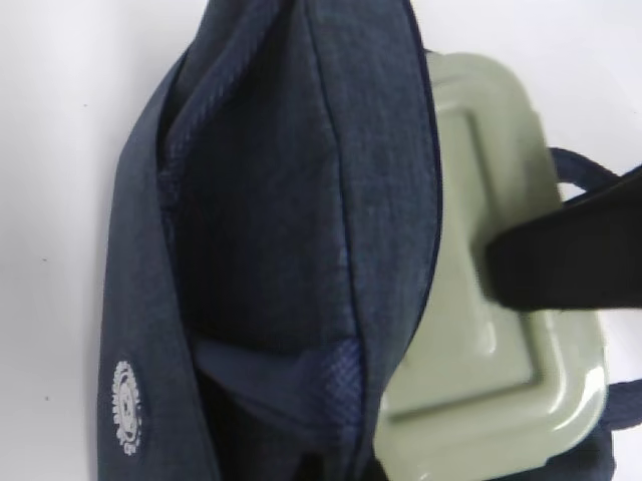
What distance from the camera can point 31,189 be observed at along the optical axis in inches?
11.55

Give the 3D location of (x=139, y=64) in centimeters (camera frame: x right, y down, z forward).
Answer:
(-12.4, -10.9, 33.9)

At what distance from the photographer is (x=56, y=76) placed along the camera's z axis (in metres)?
0.32

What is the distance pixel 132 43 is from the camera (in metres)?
0.34

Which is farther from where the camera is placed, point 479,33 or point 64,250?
point 479,33

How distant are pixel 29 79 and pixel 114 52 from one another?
0.06m

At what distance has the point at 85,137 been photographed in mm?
313

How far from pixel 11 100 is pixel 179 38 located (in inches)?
4.55

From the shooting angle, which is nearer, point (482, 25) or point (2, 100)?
point (2, 100)

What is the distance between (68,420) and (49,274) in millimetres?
81

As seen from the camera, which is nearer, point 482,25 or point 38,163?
point 38,163

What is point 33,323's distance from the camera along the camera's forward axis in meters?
0.27

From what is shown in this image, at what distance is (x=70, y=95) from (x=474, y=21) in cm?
32.1

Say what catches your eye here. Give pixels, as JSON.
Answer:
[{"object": "box", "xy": [482, 332]}]

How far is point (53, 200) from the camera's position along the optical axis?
0.29m

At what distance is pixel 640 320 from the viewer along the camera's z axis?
387mm

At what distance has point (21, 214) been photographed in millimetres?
288

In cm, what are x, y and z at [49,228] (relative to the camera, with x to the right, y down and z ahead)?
(-15.8, 0.3, 29.0)
